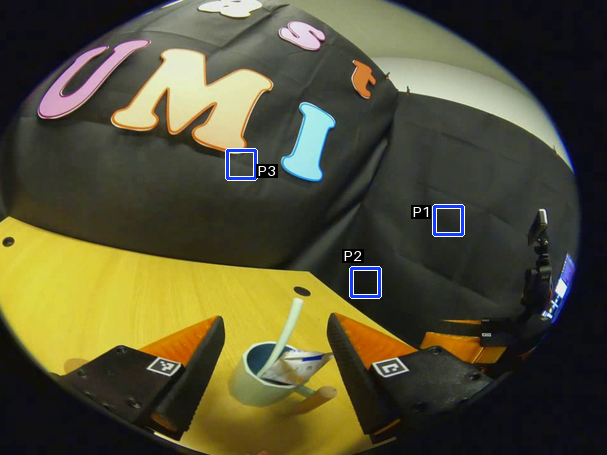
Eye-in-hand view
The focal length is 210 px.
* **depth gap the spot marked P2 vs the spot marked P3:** 34.4 cm
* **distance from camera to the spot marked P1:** 64.5 cm
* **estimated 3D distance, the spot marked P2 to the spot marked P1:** 46.4 cm
